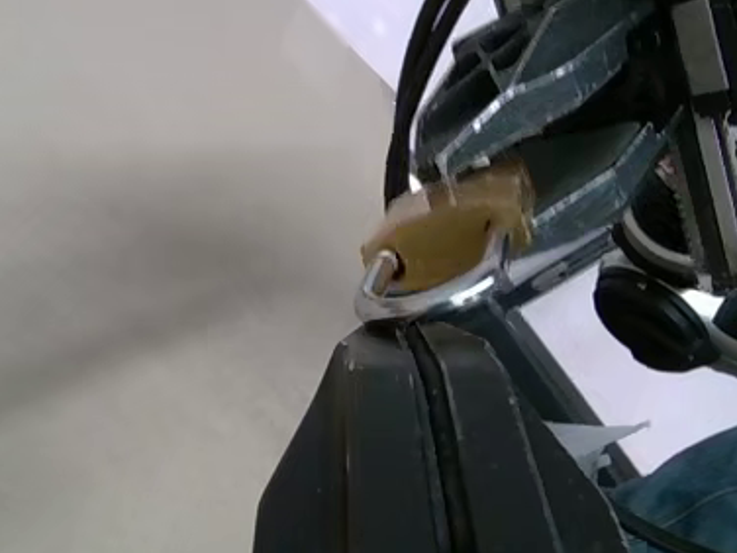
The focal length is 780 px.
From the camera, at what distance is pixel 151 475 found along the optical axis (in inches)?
9.91

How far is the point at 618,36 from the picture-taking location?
0.470 feet

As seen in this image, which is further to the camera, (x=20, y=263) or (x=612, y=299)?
(x=612, y=299)

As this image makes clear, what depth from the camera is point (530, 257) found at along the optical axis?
11.2 centimetres

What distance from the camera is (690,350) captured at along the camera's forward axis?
0.380 meters

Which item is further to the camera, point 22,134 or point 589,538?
point 22,134

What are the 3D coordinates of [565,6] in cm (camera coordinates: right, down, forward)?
(3.4, -4.8, 13.8)

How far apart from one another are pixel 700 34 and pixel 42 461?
0.670 ft

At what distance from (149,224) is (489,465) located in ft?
0.927

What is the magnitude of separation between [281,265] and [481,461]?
328 millimetres

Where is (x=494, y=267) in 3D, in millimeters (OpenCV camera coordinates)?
(16, -1, 102)

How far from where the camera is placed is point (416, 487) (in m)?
0.063

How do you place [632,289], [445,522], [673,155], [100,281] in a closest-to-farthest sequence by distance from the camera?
[445,522]
[673,155]
[100,281]
[632,289]

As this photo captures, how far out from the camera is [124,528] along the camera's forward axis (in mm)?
232

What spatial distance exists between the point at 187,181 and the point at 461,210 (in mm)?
281

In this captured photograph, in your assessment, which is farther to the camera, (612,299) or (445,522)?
(612,299)

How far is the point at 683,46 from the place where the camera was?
0.521ft

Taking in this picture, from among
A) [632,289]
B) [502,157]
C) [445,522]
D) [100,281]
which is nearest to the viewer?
[445,522]

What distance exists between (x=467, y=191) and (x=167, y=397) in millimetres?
198

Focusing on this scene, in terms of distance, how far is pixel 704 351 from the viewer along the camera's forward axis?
1.240 feet

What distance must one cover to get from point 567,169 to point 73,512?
6.81 inches

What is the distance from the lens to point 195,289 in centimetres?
32.4

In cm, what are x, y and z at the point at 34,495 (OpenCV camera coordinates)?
(-9.6, 6.3, 21.5)
